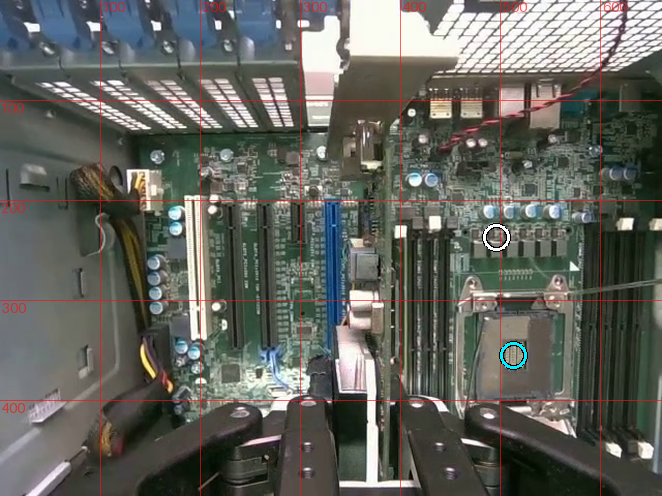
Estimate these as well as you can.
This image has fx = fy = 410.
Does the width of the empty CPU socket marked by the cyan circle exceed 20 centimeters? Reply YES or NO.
NO

